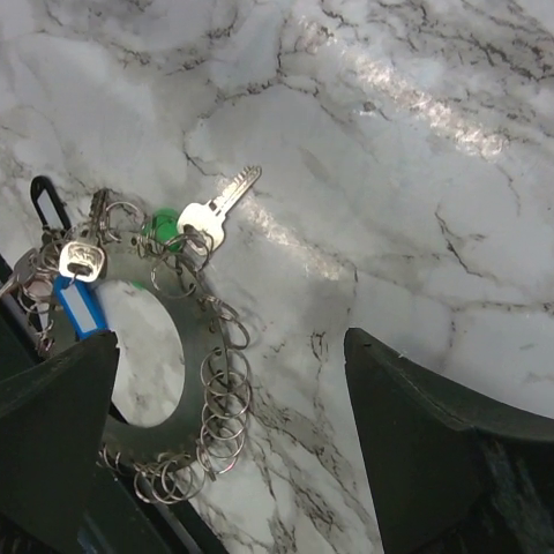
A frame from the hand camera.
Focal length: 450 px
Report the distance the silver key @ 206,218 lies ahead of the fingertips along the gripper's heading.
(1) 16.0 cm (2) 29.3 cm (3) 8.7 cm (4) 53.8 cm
3
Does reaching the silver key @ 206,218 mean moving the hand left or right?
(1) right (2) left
2
